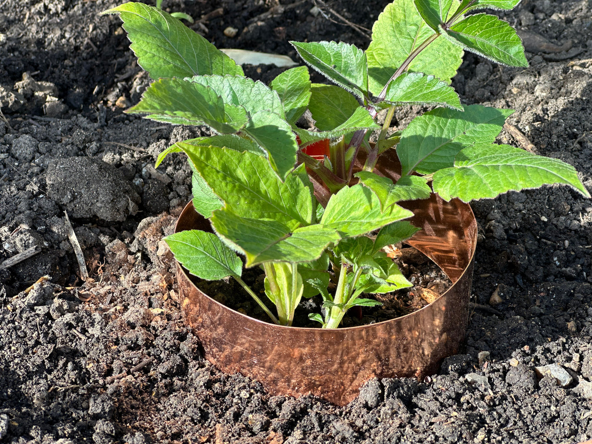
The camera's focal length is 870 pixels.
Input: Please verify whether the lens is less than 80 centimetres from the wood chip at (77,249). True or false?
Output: True.
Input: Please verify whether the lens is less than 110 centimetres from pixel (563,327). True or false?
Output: True.
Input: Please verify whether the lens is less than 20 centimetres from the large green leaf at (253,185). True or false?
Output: False.
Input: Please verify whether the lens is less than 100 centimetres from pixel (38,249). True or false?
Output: True.
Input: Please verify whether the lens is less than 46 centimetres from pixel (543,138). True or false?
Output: False.
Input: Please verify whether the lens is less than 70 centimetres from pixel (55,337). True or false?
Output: True.
